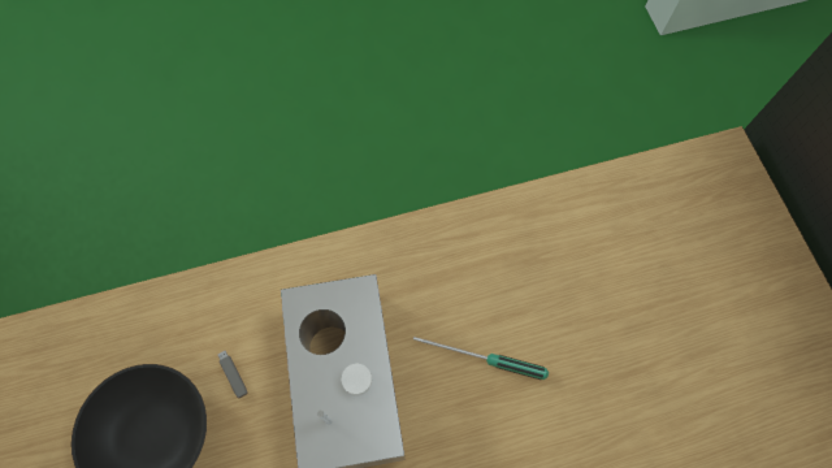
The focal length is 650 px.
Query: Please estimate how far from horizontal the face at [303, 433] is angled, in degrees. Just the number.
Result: 0
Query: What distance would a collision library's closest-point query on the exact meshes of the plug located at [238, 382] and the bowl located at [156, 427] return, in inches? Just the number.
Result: 1.2
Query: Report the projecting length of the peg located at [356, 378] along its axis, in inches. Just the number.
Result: 0.4
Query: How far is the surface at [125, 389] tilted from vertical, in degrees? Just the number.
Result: 43
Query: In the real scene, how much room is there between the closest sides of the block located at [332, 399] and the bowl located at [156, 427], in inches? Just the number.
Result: 3.1
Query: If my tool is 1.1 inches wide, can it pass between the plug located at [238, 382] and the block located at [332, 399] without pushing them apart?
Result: Yep.
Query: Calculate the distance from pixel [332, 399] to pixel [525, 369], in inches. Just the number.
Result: 7.2
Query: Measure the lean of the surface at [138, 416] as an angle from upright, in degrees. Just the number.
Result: 90
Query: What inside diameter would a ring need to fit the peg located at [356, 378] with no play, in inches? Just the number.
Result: 1.0
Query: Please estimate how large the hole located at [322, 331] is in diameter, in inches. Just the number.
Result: 1.6
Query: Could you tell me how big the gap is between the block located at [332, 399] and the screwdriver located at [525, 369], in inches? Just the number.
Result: 1.0
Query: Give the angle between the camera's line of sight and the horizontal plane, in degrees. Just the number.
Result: 68
